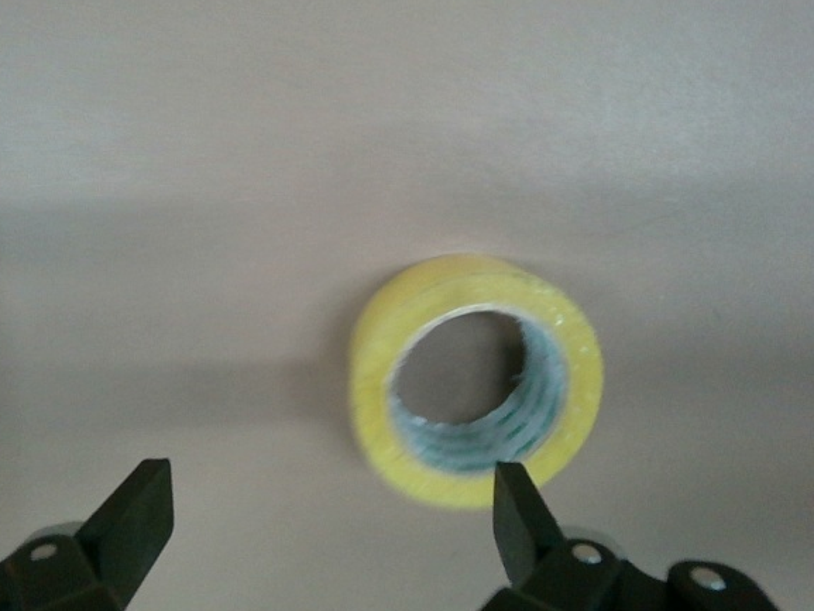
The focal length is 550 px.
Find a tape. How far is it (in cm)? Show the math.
Location: (439, 463)
Edges: (350, 380), (601, 380)
Span in pixels = 601 - 350 = 251 px
Real span: about 10.8 cm
Distance from the camera = focal length * real span / span in pixels = 550 * 10.8 / 251 = 23.7 cm
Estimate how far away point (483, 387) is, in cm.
28.3
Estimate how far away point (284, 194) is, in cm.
26.0
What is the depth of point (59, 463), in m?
0.283
